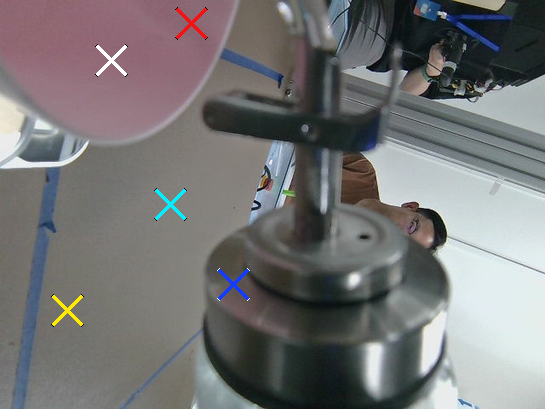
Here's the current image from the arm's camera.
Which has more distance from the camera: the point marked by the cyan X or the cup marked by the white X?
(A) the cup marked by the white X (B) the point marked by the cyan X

B

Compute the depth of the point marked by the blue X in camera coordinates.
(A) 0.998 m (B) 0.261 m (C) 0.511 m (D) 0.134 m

D

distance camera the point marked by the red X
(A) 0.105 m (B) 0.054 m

A

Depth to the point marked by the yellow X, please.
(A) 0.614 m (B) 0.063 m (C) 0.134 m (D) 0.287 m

D

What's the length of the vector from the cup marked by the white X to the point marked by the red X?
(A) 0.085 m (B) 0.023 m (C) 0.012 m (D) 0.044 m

B

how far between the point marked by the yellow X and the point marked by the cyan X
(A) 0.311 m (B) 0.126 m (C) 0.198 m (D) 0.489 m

B

